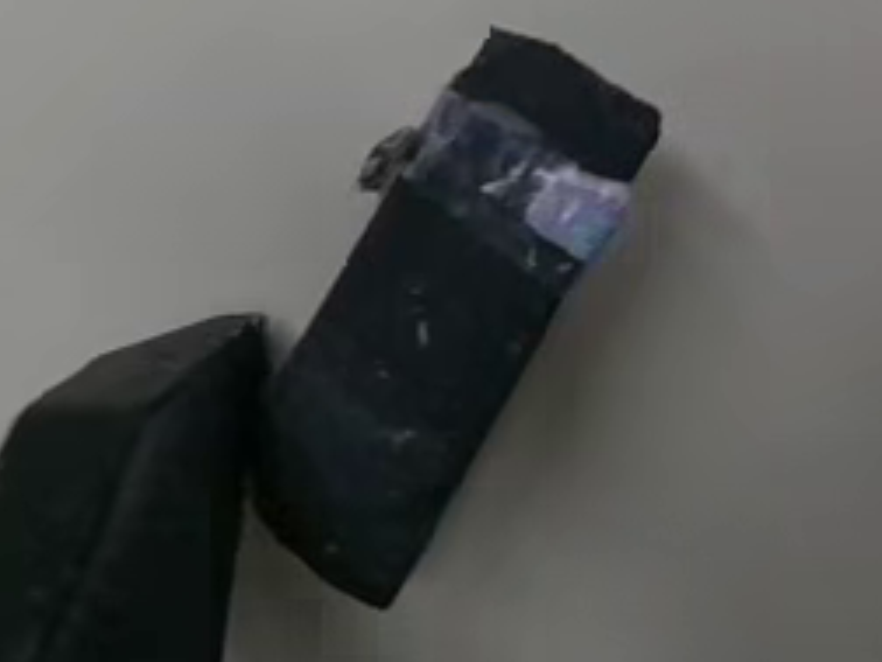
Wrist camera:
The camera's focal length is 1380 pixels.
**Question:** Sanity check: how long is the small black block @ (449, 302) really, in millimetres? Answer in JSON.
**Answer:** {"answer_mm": 38}

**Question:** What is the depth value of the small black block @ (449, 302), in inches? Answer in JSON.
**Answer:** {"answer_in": 3.5}

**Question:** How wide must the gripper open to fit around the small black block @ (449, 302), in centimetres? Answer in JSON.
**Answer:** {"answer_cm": 1.4}

